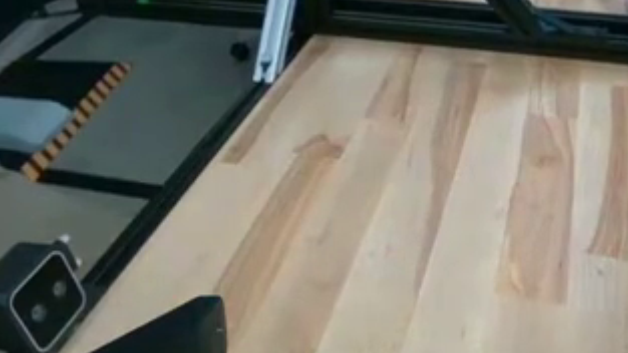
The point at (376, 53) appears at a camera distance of 26.1 inches.
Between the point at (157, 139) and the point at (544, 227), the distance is 75.4 inches.
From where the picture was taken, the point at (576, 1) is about 27.9 inches away.
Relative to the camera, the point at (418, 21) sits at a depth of 26.6 inches.
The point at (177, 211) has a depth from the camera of 18.8 inches.
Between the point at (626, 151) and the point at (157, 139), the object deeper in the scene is the point at (157, 139).
